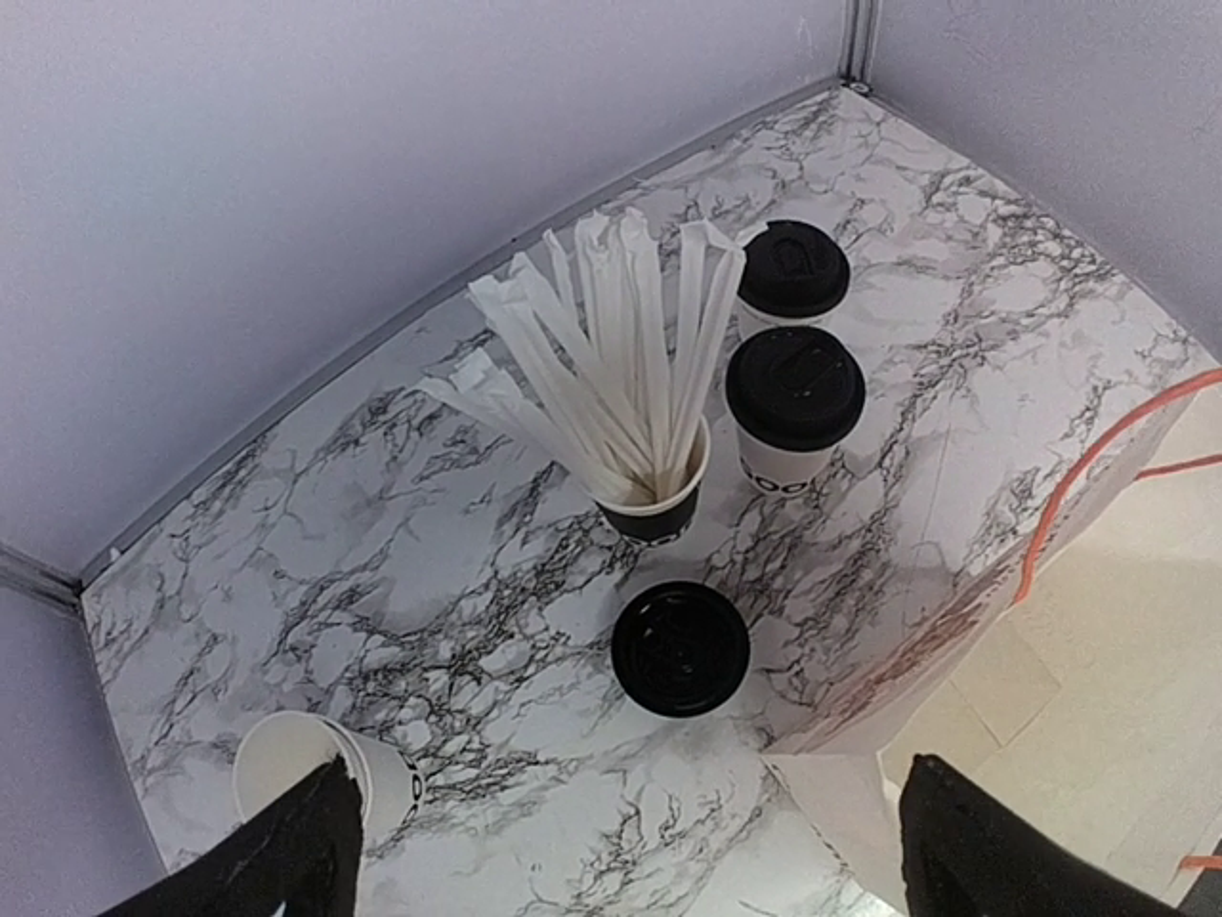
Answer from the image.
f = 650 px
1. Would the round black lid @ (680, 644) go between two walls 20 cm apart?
Yes
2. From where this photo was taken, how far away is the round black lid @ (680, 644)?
420 mm
